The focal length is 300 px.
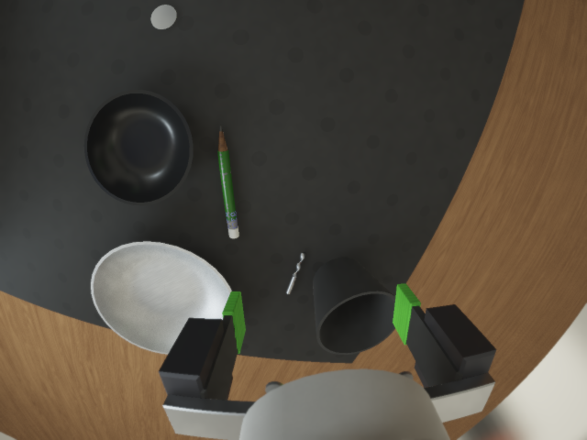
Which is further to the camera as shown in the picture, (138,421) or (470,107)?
(138,421)

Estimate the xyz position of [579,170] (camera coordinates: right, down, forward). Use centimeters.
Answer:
(202.1, -34.7, 140.3)

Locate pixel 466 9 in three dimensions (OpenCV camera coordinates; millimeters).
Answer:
(185, -225, 225)

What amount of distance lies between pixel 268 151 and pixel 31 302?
38.6 cm

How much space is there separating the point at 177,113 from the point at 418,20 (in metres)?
0.24

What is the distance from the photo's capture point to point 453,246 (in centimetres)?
142.6

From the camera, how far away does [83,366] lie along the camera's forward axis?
4.624 ft

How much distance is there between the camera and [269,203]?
29.1 centimetres

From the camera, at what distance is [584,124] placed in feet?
4.07

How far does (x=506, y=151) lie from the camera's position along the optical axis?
122.5cm

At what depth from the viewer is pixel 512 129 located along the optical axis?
1.17m

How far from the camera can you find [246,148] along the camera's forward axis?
10.36 inches

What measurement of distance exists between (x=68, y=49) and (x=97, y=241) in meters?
0.20

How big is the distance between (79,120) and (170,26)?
4.76 inches

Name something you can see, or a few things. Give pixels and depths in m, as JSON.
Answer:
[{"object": "coin", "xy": [163, 16], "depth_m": 0.194}, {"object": "pen", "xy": [227, 186], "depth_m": 0.266}, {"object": "bowl", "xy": [155, 292], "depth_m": 0.311}]

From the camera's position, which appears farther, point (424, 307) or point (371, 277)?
point (424, 307)

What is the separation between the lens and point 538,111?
3.775ft

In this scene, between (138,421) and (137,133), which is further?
(138,421)
